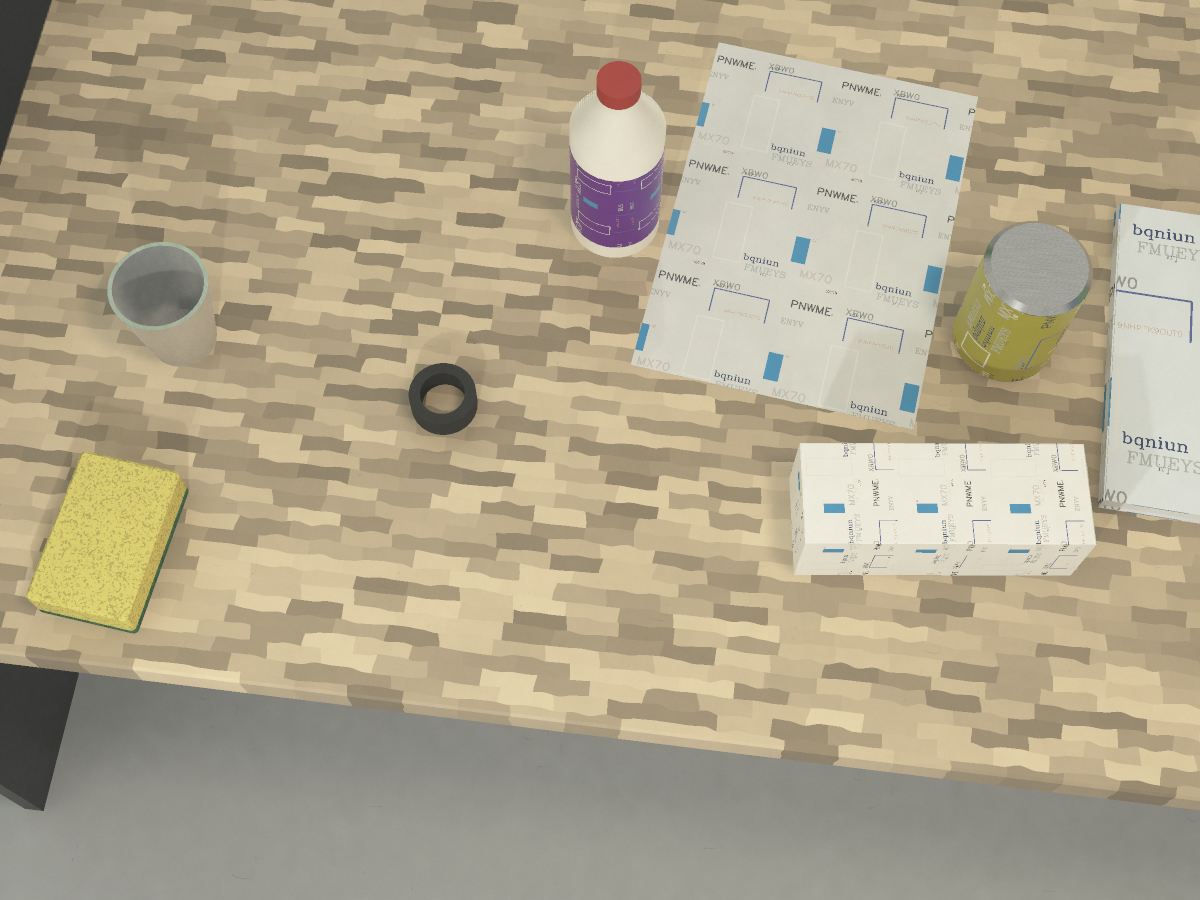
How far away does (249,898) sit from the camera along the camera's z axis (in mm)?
1640

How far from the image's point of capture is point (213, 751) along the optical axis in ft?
5.573

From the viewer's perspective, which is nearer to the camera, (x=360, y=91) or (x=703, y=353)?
(x=703, y=353)

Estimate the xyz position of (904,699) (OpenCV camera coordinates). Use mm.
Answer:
(205, 168, 1095)

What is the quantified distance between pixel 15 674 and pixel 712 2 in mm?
901

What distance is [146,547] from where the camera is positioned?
1.100 metres

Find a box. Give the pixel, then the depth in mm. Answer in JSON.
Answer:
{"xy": [940, 509], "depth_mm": 1079}

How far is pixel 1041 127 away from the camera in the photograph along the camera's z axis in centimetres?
127.6

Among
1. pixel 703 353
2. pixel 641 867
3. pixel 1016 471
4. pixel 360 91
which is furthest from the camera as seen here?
pixel 641 867

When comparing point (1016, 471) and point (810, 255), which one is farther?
point (810, 255)

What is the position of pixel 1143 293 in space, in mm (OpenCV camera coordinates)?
(401, -116, 1201)

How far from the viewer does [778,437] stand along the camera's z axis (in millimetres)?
1170

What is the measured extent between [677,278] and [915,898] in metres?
0.766

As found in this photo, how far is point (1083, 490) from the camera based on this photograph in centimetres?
108.5

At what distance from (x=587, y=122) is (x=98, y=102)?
16.75 inches

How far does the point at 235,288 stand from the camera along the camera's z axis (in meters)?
1.215

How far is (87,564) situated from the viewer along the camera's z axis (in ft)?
3.593
